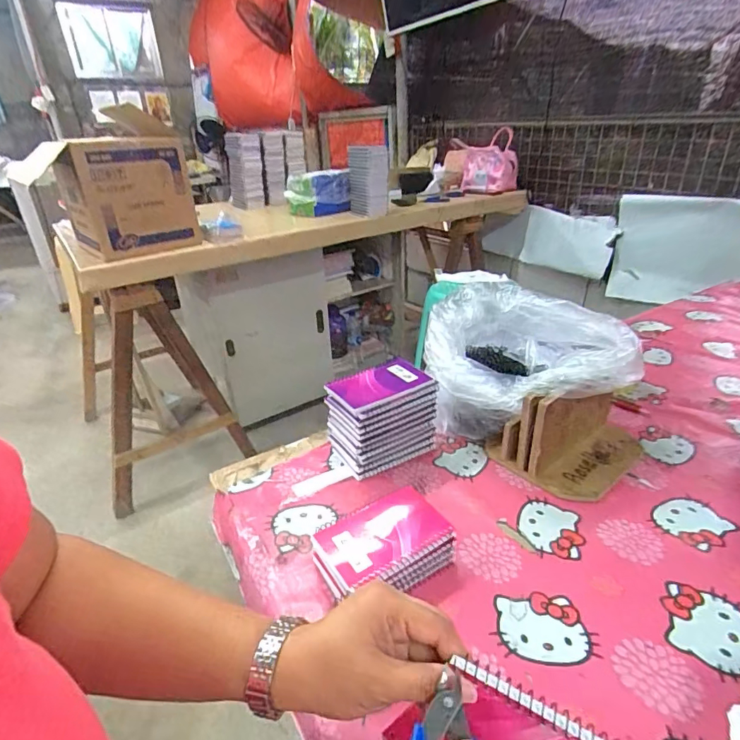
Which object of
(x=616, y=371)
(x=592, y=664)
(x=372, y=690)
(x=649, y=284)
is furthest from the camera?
(x=649, y=284)

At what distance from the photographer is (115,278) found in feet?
4.175

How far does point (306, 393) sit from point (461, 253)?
1107 mm

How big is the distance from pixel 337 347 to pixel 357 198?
764 millimetres

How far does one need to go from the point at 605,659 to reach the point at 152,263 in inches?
54.11

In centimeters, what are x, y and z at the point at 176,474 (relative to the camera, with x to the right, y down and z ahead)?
(-71.3, 38.6, 170.6)

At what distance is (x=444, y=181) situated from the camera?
2.201 m

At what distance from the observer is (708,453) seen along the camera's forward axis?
652 mm

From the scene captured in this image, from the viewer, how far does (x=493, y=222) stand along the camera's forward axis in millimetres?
2176

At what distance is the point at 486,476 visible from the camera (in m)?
0.633

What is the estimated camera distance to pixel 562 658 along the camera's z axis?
421 mm

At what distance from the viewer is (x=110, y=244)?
1289 mm

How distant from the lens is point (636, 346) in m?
0.585

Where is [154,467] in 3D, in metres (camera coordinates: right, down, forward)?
(-0.800, 0.364, 1.727)

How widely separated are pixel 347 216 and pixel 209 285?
553 millimetres

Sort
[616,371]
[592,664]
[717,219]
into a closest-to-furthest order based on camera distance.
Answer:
[592,664], [616,371], [717,219]

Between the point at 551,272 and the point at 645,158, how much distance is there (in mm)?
527

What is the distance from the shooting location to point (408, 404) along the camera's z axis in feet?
2.063

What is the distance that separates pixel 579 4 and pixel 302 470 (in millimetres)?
2238

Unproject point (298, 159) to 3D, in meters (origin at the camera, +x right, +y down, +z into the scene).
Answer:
(-0.302, -0.889, 1.956)

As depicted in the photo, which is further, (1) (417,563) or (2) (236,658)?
(1) (417,563)

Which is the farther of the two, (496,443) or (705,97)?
(705,97)

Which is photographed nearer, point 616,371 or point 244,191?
point 616,371
